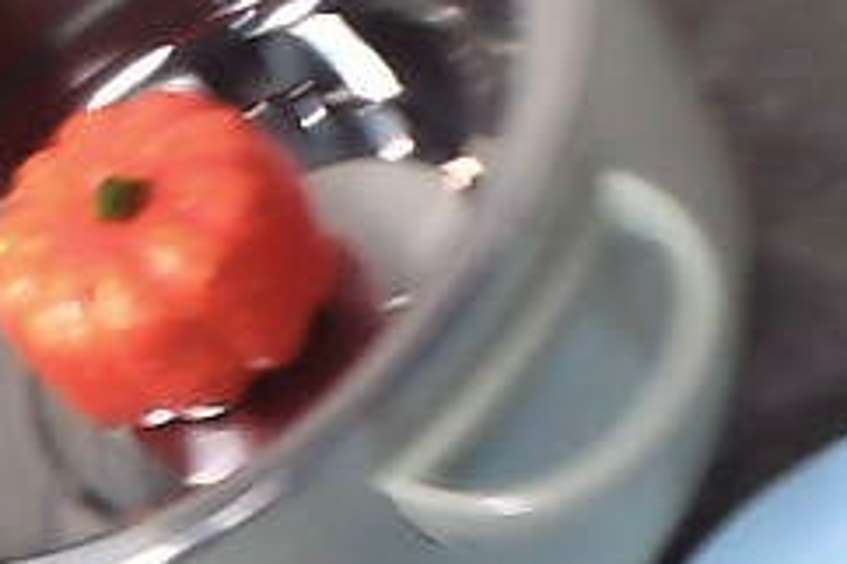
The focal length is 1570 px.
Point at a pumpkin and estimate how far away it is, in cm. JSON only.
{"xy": [155, 253], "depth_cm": 34.3}
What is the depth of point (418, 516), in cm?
26.9
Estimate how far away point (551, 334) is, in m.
0.28
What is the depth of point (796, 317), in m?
0.39
